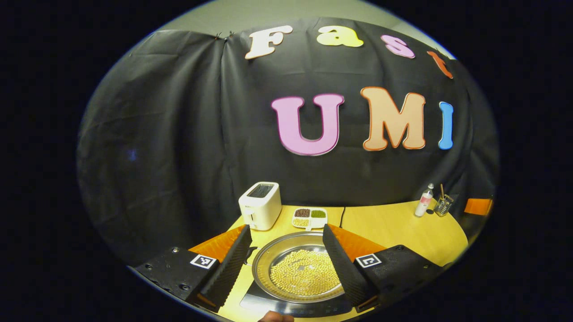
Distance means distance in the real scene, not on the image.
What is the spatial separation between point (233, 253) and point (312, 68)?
717mm

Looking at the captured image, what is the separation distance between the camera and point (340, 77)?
0.477m

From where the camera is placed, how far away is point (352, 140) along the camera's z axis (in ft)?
1.815

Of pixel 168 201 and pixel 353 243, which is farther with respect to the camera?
pixel 168 201

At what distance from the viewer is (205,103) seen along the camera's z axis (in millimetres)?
616

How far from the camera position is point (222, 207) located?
73.7cm

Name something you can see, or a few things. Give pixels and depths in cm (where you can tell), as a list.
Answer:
- steel pot (299,272): 29.6 cm
- white divided dish (309,218): 60.7 cm
- black induction cooktop (268,305)
- pink label (423,201)
- yellow wooden table (394,228): 43.3 cm

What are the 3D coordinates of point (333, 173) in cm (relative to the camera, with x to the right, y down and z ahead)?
(21.3, 4.6, 62.6)

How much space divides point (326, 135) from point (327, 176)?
0.214 metres

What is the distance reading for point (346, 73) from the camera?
461 millimetres

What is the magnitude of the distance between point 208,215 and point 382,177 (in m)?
0.921

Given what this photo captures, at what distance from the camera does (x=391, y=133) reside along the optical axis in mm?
480

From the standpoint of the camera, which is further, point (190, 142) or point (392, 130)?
point (190, 142)

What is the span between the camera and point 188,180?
22.54 inches

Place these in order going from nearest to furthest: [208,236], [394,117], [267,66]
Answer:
1. [394,117]
2. [267,66]
3. [208,236]

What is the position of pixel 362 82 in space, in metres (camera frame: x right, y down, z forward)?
(0.326, -0.400, 0.453)

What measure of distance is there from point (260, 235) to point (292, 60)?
907 mm

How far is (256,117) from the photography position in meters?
0.642
